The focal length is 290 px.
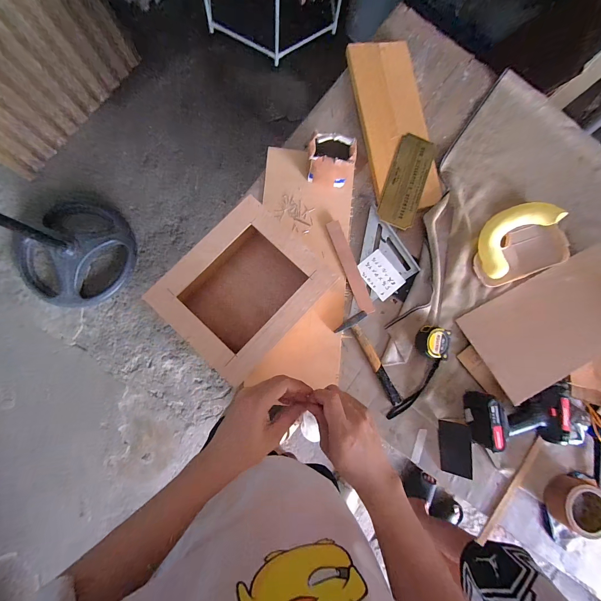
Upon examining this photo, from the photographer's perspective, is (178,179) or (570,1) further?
(178,179)

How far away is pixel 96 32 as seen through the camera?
1274 mm

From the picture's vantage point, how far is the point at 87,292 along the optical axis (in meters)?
1.276

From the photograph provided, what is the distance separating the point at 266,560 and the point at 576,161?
1015mm

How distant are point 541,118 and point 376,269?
1.876ft

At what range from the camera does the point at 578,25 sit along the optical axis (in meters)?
0.854

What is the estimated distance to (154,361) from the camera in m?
1.277

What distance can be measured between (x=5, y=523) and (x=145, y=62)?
2.205m

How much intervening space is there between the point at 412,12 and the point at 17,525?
2277mm

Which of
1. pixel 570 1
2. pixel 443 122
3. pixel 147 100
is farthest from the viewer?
pixel 147 100

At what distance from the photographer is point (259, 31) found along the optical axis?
147.1cm

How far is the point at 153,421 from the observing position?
1.237 m

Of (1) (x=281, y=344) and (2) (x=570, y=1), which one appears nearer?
(1) (x=281, y=344)

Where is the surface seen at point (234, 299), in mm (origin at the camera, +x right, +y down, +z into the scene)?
(-134, -1, 588)

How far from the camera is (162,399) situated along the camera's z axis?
1251 millimetres

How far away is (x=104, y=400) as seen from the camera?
1243mm

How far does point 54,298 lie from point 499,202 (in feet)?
5.515

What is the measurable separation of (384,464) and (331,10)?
1994mm

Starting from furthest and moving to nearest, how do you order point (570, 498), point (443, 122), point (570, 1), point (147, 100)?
point (147, 100) > point (570, 1) > point (443, 122) > point (570, 498)

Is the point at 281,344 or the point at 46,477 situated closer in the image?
the point at 281,344

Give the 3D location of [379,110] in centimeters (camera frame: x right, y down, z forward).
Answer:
(18.3, -44.1, 66.8)

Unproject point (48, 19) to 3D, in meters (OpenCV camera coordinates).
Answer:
(-0.991, -1.104, 1.128)

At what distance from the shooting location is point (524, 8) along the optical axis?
97.5 cm
